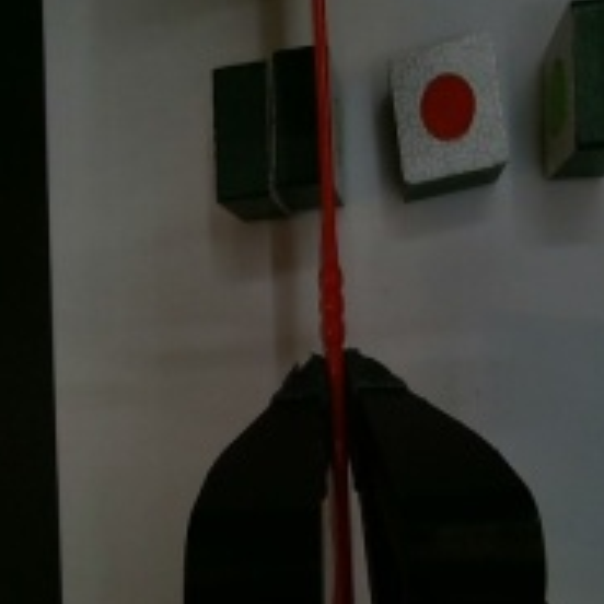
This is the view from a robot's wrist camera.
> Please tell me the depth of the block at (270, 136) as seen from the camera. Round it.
17 centimeters
